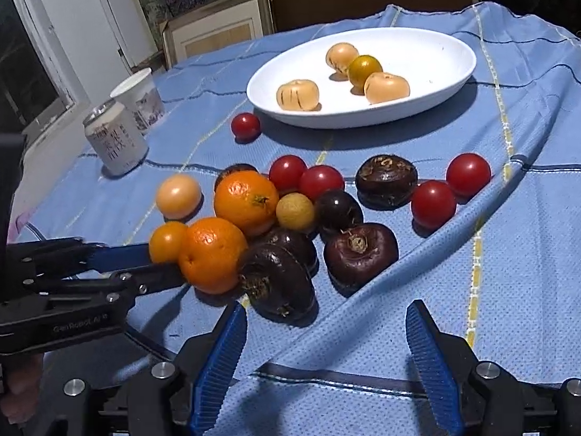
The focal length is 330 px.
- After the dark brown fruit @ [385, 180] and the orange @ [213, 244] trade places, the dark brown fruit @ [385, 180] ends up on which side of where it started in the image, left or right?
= left
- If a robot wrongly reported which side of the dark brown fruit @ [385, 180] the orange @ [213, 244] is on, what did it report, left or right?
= right
